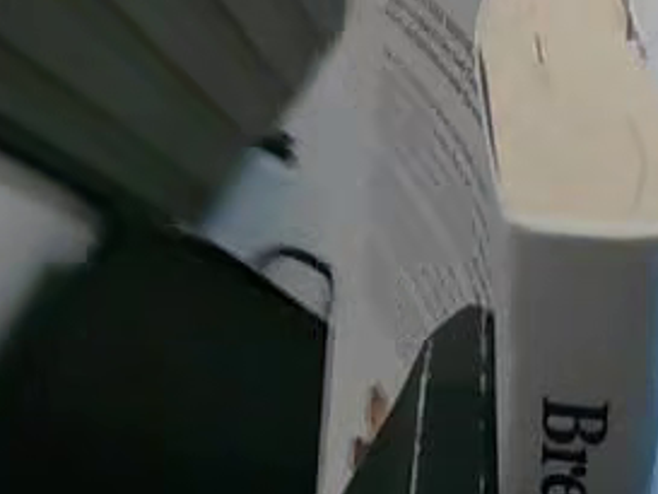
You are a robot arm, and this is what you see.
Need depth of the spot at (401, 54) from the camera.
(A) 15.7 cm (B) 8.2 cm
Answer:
A
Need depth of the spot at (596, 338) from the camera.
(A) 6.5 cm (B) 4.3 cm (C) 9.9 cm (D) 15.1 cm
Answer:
A
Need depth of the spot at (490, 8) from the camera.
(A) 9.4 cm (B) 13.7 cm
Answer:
A
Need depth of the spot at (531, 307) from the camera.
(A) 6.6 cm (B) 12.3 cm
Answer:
A
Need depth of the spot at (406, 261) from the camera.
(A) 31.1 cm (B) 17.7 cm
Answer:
B
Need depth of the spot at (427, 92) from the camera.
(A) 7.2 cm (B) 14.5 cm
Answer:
B
